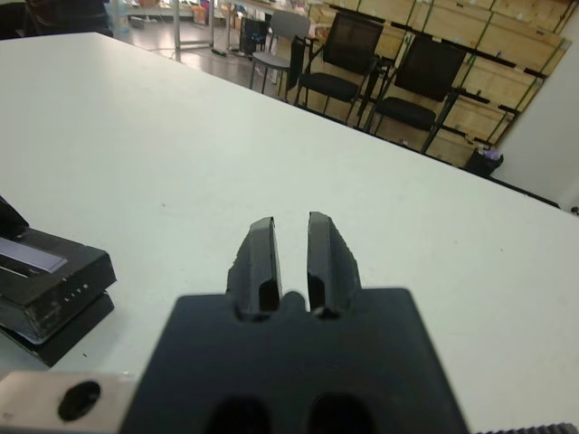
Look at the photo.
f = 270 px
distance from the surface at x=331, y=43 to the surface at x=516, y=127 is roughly 1.62 meters
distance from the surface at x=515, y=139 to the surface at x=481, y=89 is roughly 0.48 meters
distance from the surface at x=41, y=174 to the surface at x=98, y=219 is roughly 0.10 meters
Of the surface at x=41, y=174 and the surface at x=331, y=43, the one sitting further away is the surface at x=331, y=43.
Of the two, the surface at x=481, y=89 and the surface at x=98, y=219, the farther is the surface at x=481, y=89.
